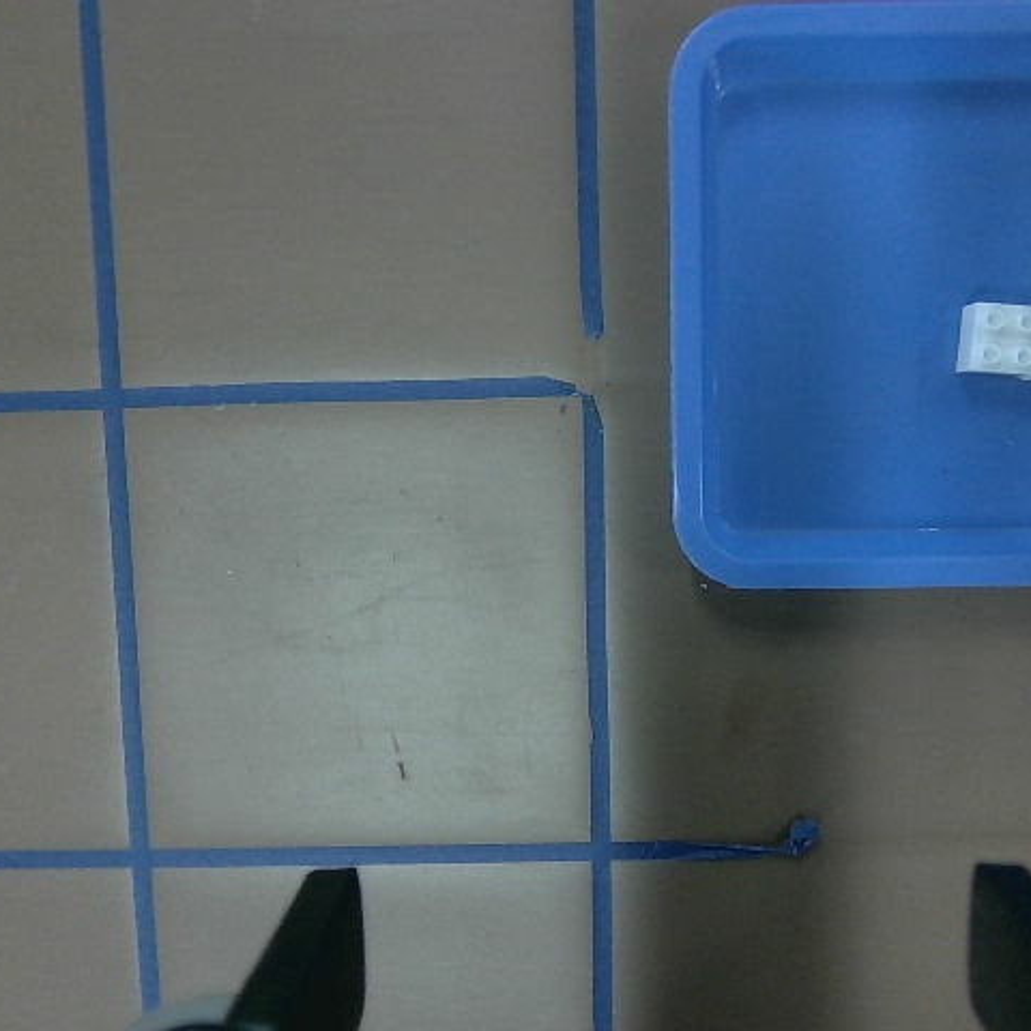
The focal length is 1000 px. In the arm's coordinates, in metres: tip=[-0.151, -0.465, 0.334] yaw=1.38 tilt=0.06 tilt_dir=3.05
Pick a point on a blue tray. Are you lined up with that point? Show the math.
Blue tray: pixel (886, 166)
Going straight down, the gripper lands at: (629, 599)
Error right in the image ≈ 0.129 m
Error up in the image ≈ 0.209 m
Image right, in the arm's axes = (cos(yaw), sin(yaw)) = (cos(1.38), sin(1.38)) = (0.190, 0.982)
Image up, in the arm's axes = (-sin(yaw), cos(yaw)) = (-0.982, 0.190)
Move = error right × image right + error up × image up = 0.129 × (0.190, 0.982) + 0.209 × (-0.982, 0.190) = (-0.181, 0.166) m
Target = tip + move = (-0.151, -0.465) + (-0.181, 0.166) = (-0.332, -0.299) m
Length of the move = √((-0.181)² + 0.166²) = 0.246 m
Lined up (within 0.02 m)? 0.246 ≥ 0.02, so no
